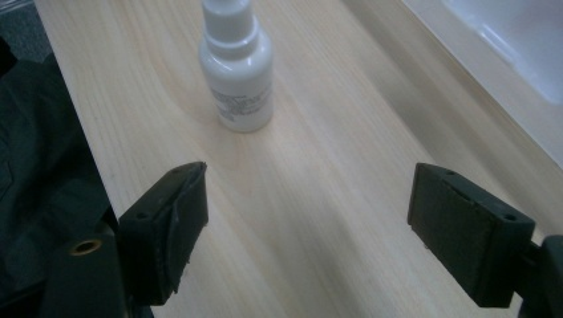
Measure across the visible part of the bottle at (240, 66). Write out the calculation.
Actual size ≈ 2.8 cm
Edge pixels: (201, 66), (271, 66)
Size in the image = 271 - 201 = 70 px
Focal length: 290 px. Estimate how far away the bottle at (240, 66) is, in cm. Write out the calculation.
Distance = focal length * actual size / size in the image = 290 * 2.8 / 70 = 11.6 cm
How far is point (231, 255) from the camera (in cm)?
13.8
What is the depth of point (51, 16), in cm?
18.5
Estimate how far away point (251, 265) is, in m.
0.14
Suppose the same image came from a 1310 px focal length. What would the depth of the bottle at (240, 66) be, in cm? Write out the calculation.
Distance = focal length * actual size / size in the image = 1310 * 2.8 / 70 = 52.4 cm
